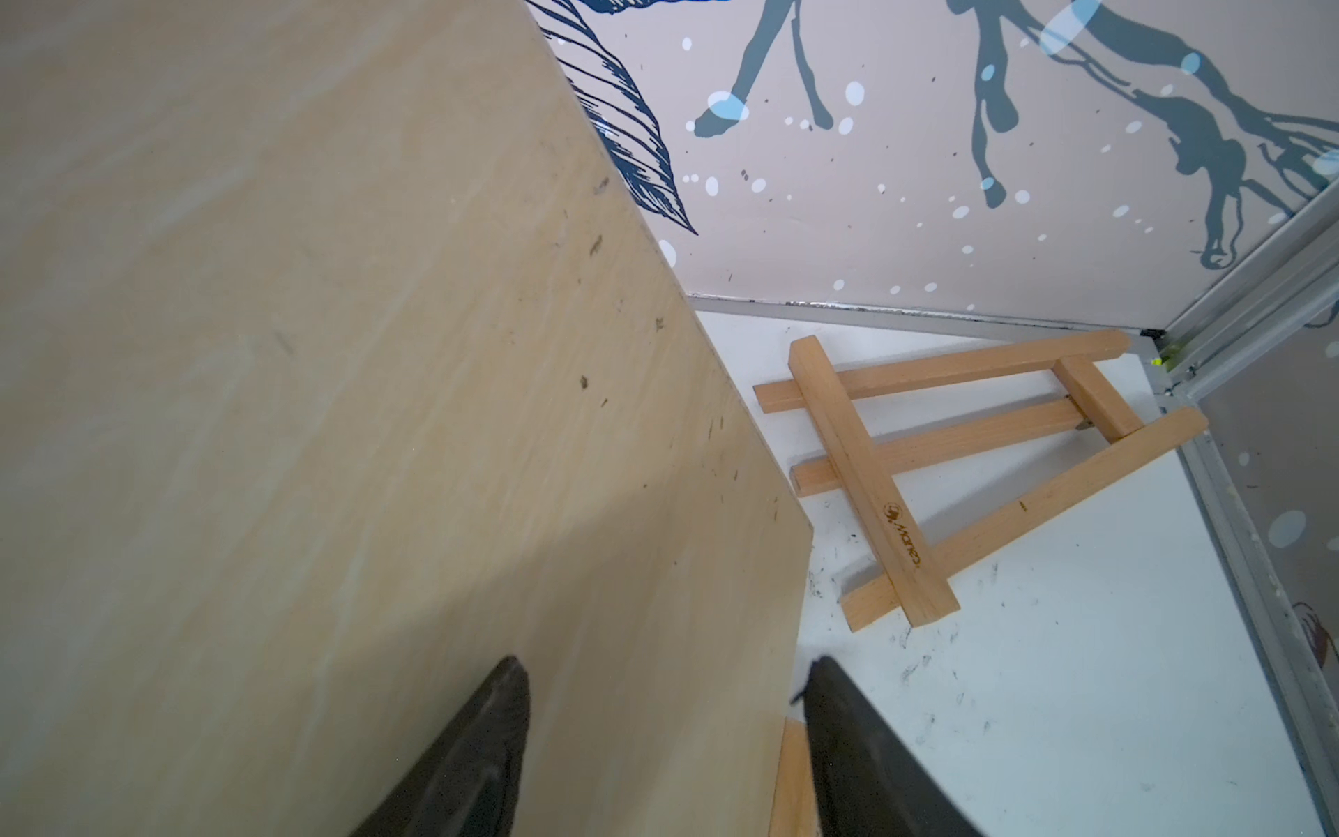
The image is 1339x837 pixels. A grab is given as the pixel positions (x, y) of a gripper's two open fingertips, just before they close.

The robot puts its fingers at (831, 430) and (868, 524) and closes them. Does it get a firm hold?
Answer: No

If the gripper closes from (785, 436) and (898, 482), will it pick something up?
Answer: Yes

